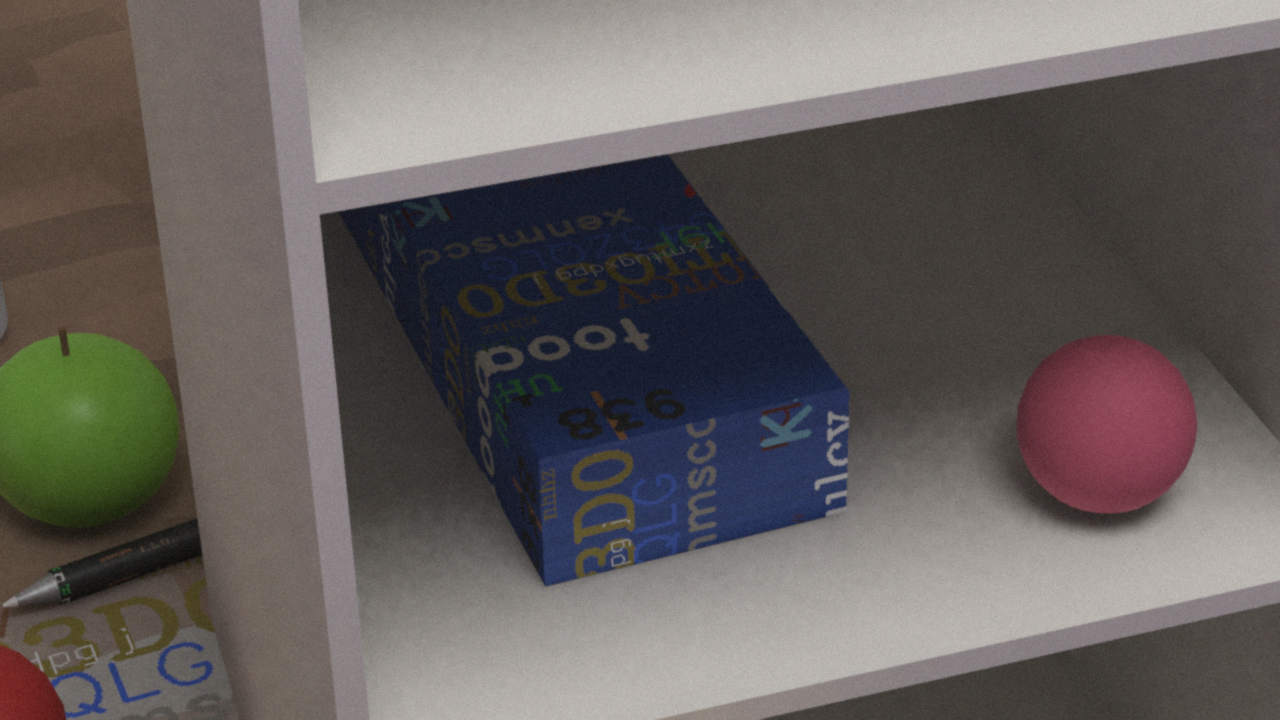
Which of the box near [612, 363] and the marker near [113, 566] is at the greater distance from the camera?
marker
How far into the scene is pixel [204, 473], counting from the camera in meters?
0.817
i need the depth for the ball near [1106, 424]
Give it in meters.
0.652
